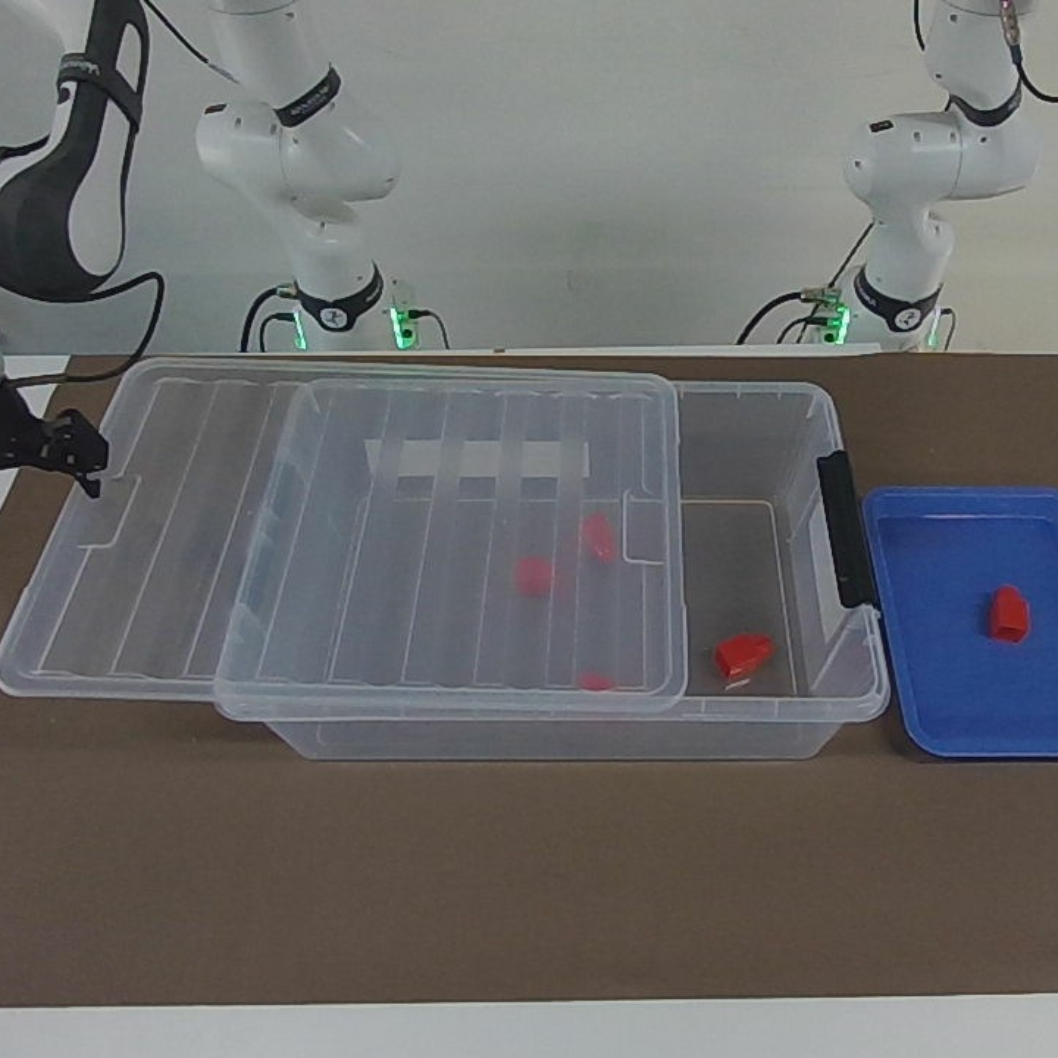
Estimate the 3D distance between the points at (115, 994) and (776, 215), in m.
1.640
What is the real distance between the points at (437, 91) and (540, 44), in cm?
19.9
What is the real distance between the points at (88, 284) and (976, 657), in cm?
90.1
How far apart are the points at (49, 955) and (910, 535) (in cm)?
96.5
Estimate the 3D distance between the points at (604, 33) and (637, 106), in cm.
14.2
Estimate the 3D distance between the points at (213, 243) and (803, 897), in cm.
165.1
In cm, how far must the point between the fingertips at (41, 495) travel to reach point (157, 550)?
13.4
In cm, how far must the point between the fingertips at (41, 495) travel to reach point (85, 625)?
16.4
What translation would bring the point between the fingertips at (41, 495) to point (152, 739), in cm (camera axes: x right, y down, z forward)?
7.5, 24.6, 5.8
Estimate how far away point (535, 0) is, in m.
1.460
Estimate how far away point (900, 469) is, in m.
1.136
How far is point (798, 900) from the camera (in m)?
0.838
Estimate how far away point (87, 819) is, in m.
0.866
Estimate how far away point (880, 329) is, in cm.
133.7
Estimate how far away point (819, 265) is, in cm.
190.6
